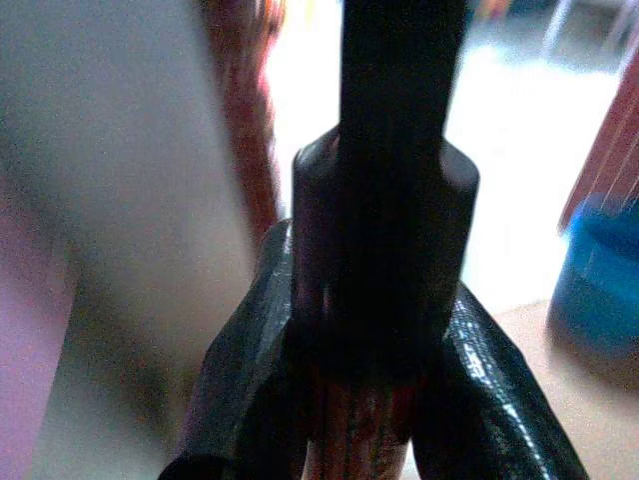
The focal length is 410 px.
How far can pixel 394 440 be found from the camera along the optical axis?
68mm

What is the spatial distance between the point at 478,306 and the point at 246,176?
1.928ft

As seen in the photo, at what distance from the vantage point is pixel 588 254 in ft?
2.894

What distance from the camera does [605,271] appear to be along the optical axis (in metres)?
0.846

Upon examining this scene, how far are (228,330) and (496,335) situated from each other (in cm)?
4.2

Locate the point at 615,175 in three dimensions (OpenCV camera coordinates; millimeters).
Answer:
(705, -152, 970)

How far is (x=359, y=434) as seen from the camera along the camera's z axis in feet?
0.219

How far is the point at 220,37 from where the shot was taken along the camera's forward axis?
1.656ft

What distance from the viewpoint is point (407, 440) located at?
0.069 metres

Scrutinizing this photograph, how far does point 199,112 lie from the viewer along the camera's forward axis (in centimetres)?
55.5

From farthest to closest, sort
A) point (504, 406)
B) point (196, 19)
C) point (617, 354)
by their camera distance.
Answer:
1. point (617, 354)
2. point (196, 19)
3. point (504, 406)

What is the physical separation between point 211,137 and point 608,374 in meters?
0.972

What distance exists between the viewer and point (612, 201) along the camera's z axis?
3.288 ft

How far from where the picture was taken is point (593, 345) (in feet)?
2.957

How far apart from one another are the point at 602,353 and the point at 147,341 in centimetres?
97.2

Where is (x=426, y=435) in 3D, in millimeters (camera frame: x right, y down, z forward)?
(16, 30, 63)

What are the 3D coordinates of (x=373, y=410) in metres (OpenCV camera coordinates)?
(0.008, 0.027, 0.063)

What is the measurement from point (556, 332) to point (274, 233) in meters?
1.110

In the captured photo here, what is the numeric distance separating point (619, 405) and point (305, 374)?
3.496ft

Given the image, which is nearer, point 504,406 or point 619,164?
point 504,406

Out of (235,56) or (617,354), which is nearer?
(235,56)

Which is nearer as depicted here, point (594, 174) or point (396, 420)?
point (396, 420)

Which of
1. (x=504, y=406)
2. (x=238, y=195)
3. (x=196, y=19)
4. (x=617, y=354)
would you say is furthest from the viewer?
(x=617, y=354)
